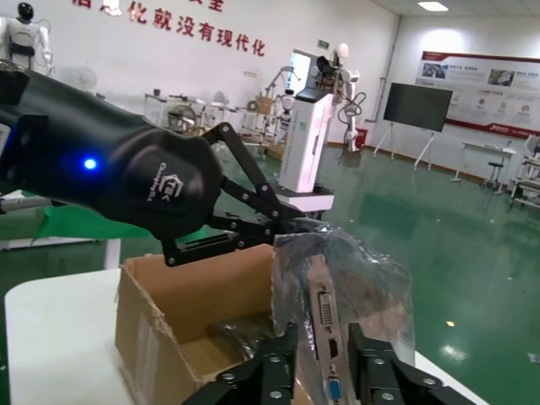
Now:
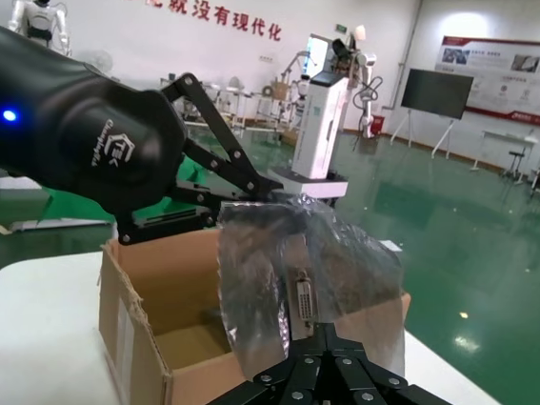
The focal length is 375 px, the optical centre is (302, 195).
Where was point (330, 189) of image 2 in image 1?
[316, 202]
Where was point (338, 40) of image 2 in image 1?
[322, 57]
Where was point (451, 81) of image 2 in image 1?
[431, 95]
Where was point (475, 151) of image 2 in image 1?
[456, 162]
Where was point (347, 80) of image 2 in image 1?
[331, 96]
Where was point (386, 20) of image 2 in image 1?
[367, 36]
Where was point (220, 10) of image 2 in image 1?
[204, 26]
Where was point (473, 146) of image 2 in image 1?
[454, 157]
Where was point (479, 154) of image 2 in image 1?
[460, 165]
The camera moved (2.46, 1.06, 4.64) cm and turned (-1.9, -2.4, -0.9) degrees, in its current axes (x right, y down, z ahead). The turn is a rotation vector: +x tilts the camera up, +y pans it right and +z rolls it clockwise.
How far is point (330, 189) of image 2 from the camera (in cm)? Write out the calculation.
Match in image 1: (316, 202)
Lens distortion: small
With the camera's turn undone = (316, 202) rotated by (1.9, 2.4, 0.9) degrees = (332, 190)
Disparity in x = 332 - 330 = 2 px, too small to triangulate
Depth ≈ 344.1 cm
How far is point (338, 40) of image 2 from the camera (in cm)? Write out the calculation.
Match in image 1: (322, 57)
Lens distortion: small
With the camera's turn undone = (322, 57) rotated by (1.9, 2.4, 0.9) degrees = (340, 43)
Disparity in y = 43 - 40 = 3 px, too small to triangulate
Depth ≈ 338.2 cm
